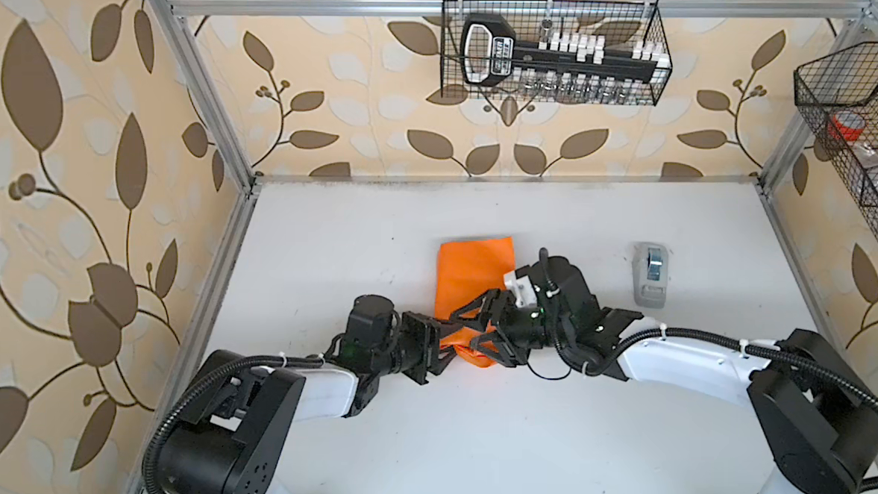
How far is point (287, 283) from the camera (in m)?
1.064
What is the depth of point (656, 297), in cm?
101.0
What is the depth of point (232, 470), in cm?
45.4
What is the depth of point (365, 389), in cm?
71.1
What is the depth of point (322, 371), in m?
0.631
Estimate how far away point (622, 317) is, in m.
0.678
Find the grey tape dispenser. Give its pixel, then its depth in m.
(649, 260), 1.021 m
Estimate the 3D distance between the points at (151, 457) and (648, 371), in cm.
48.5
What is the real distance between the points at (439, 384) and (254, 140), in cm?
70.1
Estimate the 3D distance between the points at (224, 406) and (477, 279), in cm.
51.7
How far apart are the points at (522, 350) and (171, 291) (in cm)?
65.1
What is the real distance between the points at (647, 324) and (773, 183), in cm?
76.9
